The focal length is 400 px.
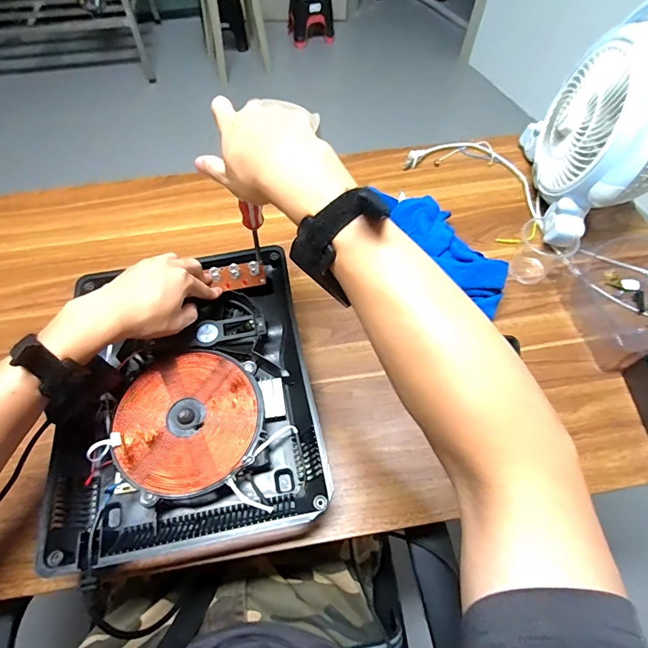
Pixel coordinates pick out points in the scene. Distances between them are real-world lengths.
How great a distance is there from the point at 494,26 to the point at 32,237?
247.1 cm

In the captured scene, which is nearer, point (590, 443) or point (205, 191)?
point (590, 443)

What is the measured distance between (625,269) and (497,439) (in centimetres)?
53.8

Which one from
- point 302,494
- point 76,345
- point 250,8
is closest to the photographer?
point 76,345

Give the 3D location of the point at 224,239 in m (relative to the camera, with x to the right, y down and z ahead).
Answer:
(-0.156, -0.132, 0.628)

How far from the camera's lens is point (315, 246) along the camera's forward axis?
0.268 metres

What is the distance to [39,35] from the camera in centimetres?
203.1

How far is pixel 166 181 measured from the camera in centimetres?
69.2

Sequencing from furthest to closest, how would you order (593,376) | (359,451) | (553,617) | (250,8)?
1. (250,8)
2. (593,376)
3. (359,451)
4. (553,617)

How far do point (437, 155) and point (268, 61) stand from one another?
6.541ft

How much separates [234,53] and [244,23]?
15.4 cm

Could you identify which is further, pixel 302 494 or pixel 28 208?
pixel 28 208

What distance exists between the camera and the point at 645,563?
123.3 cm

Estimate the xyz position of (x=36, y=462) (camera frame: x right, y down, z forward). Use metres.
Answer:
(-0.331, 0.159, 0.452)

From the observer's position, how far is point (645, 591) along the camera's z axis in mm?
1200

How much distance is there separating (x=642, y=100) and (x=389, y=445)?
19.51 inches

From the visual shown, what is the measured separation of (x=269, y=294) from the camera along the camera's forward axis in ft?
1.735

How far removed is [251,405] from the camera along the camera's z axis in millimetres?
430

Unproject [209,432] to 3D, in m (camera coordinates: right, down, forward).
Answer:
(-0.120, 0.113, 0.419)

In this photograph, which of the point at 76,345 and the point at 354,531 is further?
the point at 354,531

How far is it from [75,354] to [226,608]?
375 millimetres

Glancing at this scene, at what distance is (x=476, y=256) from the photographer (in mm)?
524

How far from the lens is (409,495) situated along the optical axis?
0.440 m
